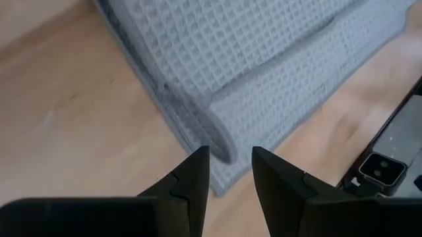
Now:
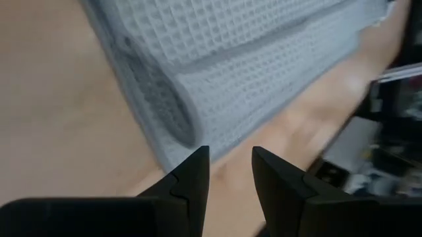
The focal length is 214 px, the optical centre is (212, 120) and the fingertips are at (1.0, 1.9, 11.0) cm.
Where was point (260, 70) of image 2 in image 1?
[287, 80]
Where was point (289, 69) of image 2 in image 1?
[319, 72]
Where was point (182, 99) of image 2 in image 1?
[215, 126]
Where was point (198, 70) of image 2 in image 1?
[228, 94]
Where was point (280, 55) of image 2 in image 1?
[308, 61]
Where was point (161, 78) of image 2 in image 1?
[196, 108]
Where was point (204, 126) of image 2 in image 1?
[236, 146]
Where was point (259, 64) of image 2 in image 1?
[286, 74]
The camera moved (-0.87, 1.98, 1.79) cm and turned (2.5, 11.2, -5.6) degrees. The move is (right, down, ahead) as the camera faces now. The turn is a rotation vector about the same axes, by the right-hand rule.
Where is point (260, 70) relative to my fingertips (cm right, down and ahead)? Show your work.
In image 1: (287, 80)
Lens distortion: small
With the camera's turn undone = (287, 80) rotated by (-2.5, -11.2, 5.6) degrees = (245, 96)
Parallax in y = 96 - 70 = 26 px
Pixels from centre = 96 - 120 = -24 px
Depth = (focal length * move down - pixels from centre * move ahead) / parallax = (214 * 1.98 - (-24) * 1.79) / 26 = (423.72 - (-42.96)) / 26 = 466.68 / 26 = 17.9 cm
Right of the camera = (x - centre x) * depth / focal length = (260 - 212) * 17.9 / 214 = 4.0 cm
Down from the camera = (y - centre y) * depth / focal length = (70 - 120) * 17.9 / 214 = -4.2 cm
Offset = (right, down, depth) - fingertips = (4.0, -4.2, 17.9) - (1.0, 1.9, 11.0) = (3.0, -6.1, 6.9) cm
Between the fingers? no
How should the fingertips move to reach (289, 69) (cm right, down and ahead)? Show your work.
In image 1: (319, 72)
Lens distortion: small
With the camera's turn undone = (319, 72) rotated by (-2.5, -11.2, 5.6) degrees = (274, 93)
Parallax in y = 93 - 69 = 24 px
Pixels from centre = 93 - 120 = -27 px
Depth = (focal length * move down - pixels from centre * move ahead) / parallax = (214 * 1.98 - (-27) * 1.79) / 24 = (423.72 - (-48.33)) / 24 = 472.05 / 24 = 19.7 cm
Right of the camera = (x - centre x) * depth / focal length = (289 - 212) * 19.7 / 214 = 7.1 cm
Down from the camera = (y - centre y) * depth / focal length = (69 - 120) * 19.7 / 214 = -4.7 cm
Offset = (right, down, depth) - fingertips = (7.1, -4.7, 19.7) - (1.0, 1.9, 11.0) = (6.1, -6.6, 8.7) cm
Between the fingers? no
